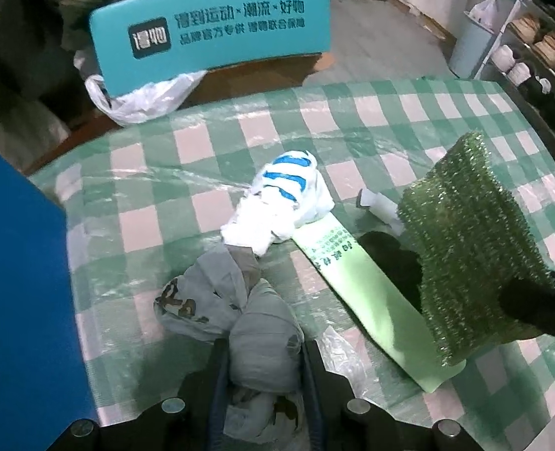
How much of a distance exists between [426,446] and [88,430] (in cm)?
9.0

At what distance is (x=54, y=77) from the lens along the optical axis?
1.149ft

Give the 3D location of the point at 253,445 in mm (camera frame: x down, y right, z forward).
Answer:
(143, -14, 161)

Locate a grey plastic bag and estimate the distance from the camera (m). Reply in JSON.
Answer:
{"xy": [260, 332], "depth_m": 0.111}

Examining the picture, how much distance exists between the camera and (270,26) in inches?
14.95

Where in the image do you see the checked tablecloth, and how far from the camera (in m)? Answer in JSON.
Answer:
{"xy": [439, 113], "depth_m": 0.312}

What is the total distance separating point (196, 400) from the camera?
76mm

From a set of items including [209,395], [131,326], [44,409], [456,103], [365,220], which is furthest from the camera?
[456,103]

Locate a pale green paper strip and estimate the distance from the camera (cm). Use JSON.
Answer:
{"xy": [365, 287], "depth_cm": 21.2}

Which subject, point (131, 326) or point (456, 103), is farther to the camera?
point (456, 103)

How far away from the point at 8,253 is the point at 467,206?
247 mm

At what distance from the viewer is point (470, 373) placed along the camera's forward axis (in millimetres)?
192

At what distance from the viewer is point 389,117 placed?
0.298 meters

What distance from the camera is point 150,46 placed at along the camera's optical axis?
331 millimetres

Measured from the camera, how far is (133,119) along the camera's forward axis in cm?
38.0

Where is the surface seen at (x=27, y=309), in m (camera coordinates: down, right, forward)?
(0.042, -0.141, 0.124)

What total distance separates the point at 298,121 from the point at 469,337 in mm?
231

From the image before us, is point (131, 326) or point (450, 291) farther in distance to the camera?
point (131, 326)

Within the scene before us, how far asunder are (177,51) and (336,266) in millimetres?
350

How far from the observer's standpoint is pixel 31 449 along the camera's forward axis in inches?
2.96
